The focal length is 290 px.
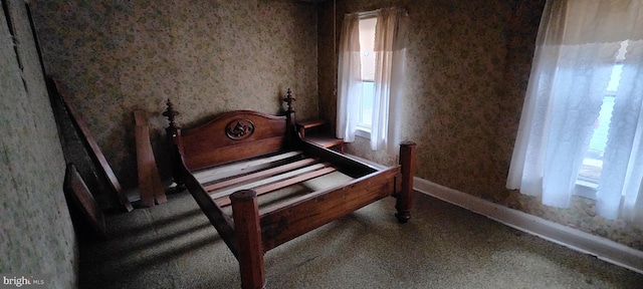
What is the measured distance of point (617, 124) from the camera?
1.62 metres

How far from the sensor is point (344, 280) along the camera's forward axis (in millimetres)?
1718

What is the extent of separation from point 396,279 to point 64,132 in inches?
110

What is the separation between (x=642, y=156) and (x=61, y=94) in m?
3.84

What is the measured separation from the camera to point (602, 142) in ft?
5.88

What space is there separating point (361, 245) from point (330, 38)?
2463 mm

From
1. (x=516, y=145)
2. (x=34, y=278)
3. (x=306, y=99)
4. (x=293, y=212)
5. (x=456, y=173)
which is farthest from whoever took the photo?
(x=306, y=99)

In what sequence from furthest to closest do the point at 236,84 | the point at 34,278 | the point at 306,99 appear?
the point at 306,99 → the point at 236,84 → the point at 34,278

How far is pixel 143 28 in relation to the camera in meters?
2.53

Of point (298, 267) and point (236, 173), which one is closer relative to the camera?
point (298, 267)

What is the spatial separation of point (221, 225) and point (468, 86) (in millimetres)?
2143

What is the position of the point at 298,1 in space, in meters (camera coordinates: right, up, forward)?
(-0.26, 1.68, 3.35)

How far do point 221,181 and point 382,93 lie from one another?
1.79 m

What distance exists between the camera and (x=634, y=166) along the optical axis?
161 centimetres

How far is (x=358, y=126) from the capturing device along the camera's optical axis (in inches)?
137

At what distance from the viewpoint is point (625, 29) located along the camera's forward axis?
1.54 meters

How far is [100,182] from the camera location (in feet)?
8.38

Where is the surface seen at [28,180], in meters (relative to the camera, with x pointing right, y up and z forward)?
(-1.18, -0.14, 1.15)

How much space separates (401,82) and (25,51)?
8.95ft

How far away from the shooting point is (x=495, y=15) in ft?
6.89

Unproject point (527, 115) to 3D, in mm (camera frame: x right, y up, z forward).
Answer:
(1409, 195, 1953)

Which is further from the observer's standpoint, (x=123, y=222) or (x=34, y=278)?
(x=123, y=222)

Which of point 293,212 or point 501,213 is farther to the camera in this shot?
point 501,213
